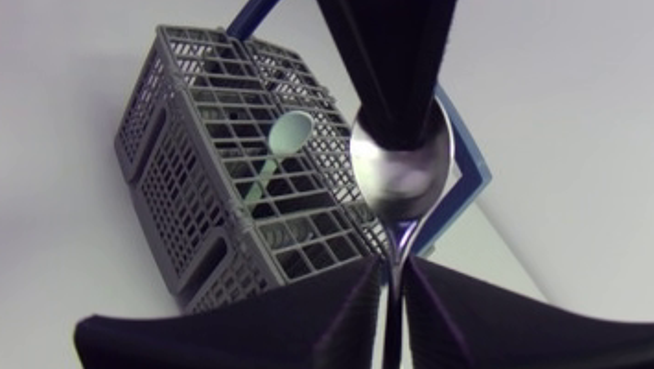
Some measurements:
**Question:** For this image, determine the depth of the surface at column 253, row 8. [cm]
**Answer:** Around 29.4 centimetres.

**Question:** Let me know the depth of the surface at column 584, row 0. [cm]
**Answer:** 56.0 centimetres or so.

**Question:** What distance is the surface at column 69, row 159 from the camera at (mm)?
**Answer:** Roughly 290 millimetres.

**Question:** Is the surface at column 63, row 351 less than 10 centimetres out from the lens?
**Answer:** No

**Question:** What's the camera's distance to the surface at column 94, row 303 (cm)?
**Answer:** About 24.1 centimetres.

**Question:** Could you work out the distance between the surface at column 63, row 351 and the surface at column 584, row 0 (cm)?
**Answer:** It's about 80.5 centimetres.

